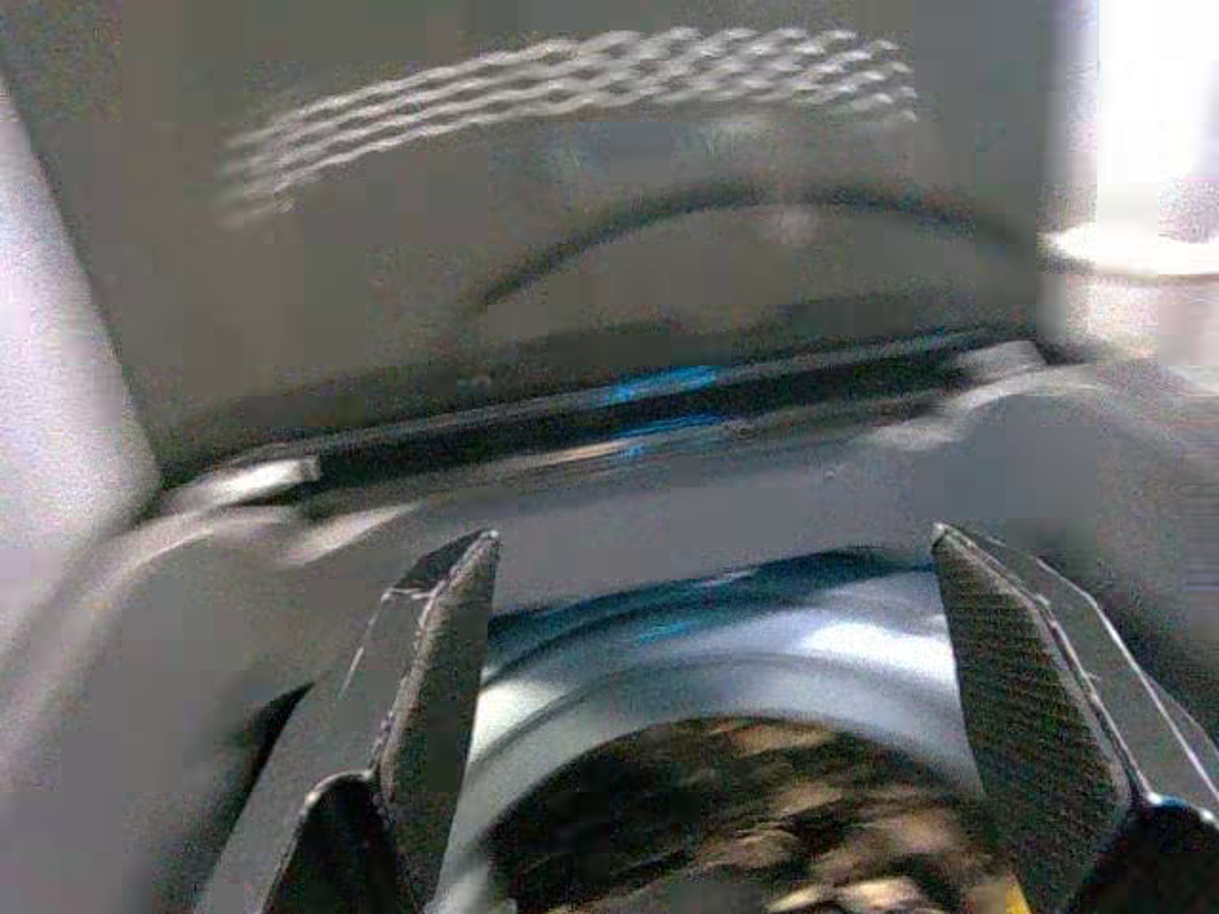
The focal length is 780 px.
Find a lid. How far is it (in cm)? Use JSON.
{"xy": [357, 214], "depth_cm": 32.4}
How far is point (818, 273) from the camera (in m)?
0.364
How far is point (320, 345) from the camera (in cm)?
34.8
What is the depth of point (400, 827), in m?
0.072
